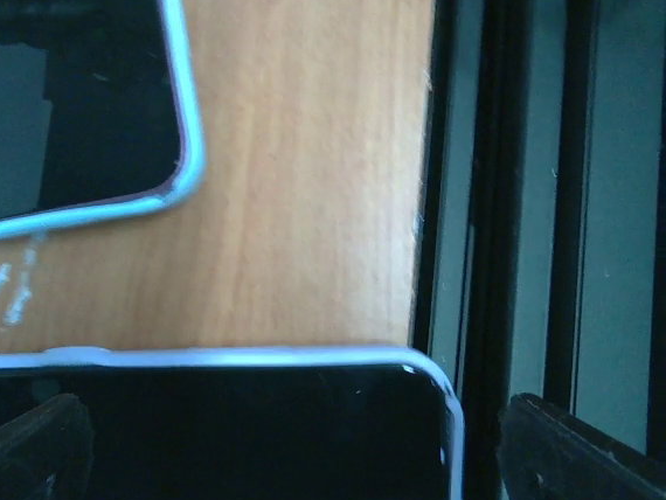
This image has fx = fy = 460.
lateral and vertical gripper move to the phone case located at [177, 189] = left: 3.0 centimetres; up: 3.8 centimetres
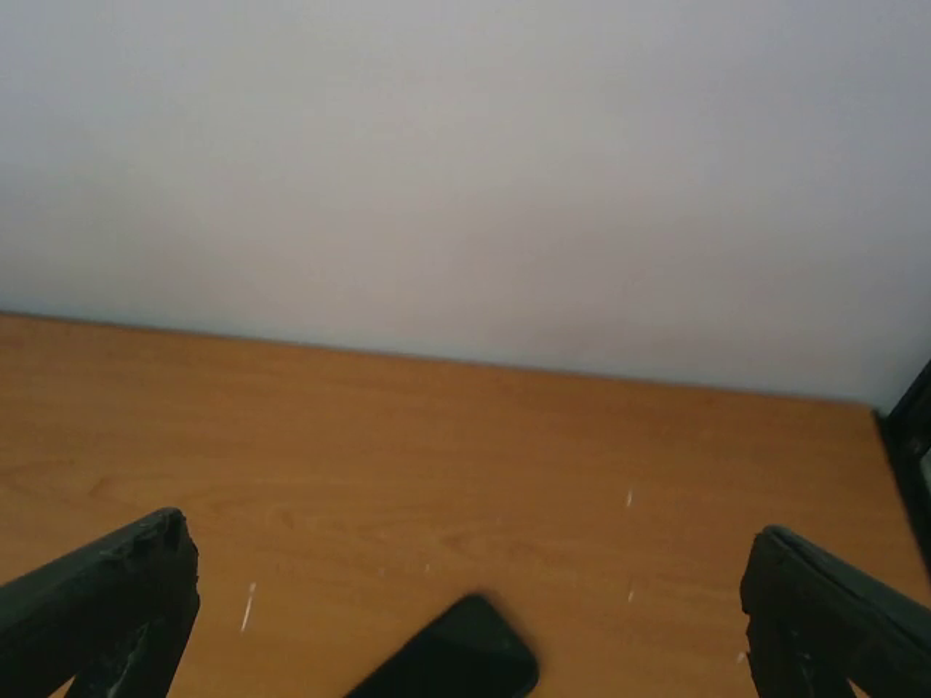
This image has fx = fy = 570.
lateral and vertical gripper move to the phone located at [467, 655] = left: 0.2 centimetres; down: 29.4 centimetres
